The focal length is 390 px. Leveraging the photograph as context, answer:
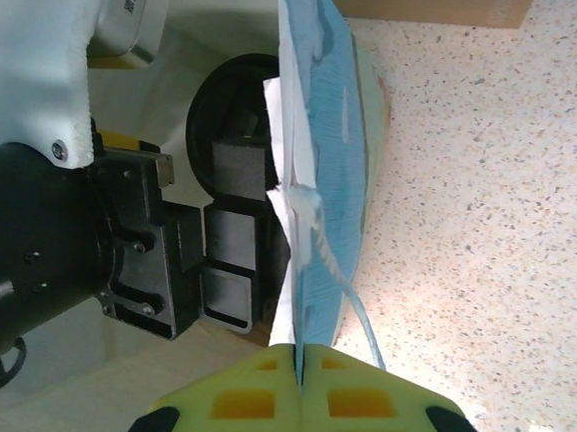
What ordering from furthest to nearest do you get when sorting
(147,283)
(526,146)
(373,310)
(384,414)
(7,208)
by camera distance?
(373,310) > (526,146) > (147,283) > (7,208) > (384,414)

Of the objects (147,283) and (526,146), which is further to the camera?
(526,146)

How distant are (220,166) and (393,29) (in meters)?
0.255

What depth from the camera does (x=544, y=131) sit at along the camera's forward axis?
284 mm

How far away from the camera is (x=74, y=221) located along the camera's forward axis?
0.118 meters

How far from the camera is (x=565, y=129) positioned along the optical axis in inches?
11.00

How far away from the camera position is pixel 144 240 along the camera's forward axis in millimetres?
122

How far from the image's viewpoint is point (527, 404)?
0.955ft

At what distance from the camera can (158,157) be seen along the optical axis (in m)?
0.119

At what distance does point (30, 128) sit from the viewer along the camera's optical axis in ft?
0.395

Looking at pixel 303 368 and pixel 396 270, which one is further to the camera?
pixel 396 270

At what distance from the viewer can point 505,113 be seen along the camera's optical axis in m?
0.292

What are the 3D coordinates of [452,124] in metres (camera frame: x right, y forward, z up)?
(0.129, 0.305, 0.072)

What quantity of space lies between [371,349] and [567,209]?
0.184 meters

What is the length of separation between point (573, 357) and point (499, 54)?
0.763 ft

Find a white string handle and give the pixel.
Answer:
(339, 275)

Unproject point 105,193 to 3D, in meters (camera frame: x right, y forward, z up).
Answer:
(-0.057, 0.123, 0.007)

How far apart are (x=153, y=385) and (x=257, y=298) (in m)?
0.328
